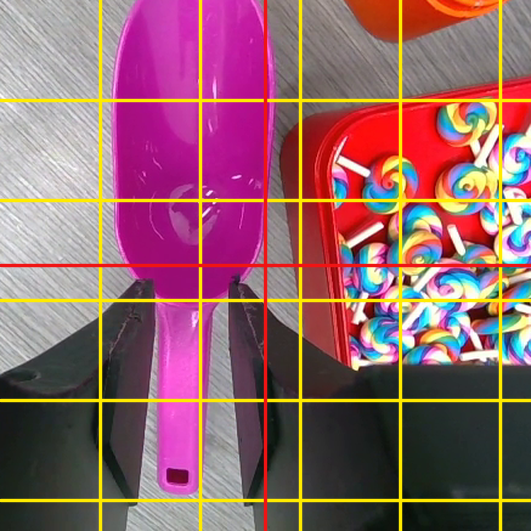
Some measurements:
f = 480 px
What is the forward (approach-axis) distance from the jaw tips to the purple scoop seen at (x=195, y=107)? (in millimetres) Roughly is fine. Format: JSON {"result_mm": 64}
